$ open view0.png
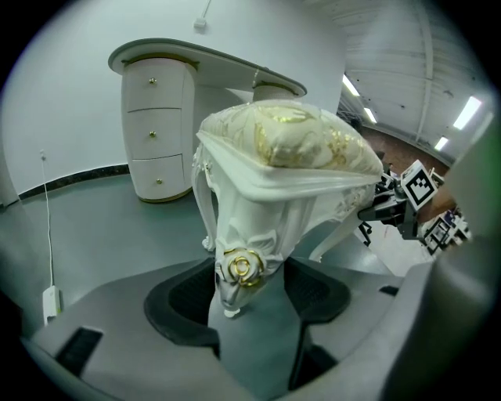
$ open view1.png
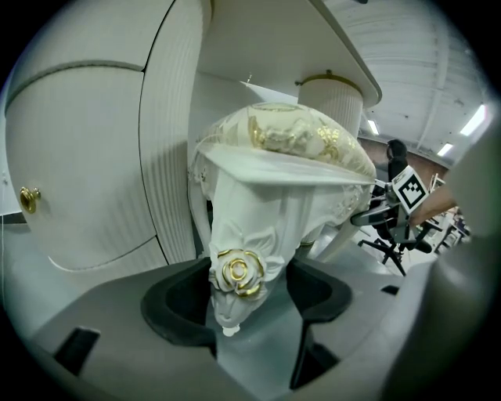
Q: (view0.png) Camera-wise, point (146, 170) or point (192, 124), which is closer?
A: Depth-wise, of point (146, 170) and point (192, 124), the nearer is point (146, 170).
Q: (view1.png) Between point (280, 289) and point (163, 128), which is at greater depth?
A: Of point (280, 289) and point (163, 128), the more remote from the camera is point (280, 289).
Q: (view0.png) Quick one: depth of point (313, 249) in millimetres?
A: The range from the camera to point (313, 249) is 503 mm.
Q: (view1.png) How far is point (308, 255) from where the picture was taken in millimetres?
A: The range from the camera to point (308, 255) is 504 mm.
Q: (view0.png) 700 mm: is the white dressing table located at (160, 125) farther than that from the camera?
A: Nope.
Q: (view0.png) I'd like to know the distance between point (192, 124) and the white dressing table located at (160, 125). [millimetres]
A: The distance separating point (192, 124) and the white dressing table located at (160, 125) is roughly 195 mm.
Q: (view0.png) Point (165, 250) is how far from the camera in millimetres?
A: The distance from the camera to point (165, 250) is 384 mm.
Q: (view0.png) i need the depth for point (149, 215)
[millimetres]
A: The distance from the camera to point (149, 215) is 506 mm.
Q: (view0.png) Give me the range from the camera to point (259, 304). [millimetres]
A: From the lens, point (259, 304) is about 317 mm away.
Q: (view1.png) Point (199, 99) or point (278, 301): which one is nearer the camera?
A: Of point (199, 99) and point (278, 301), the camera is closer to point (278, 301).
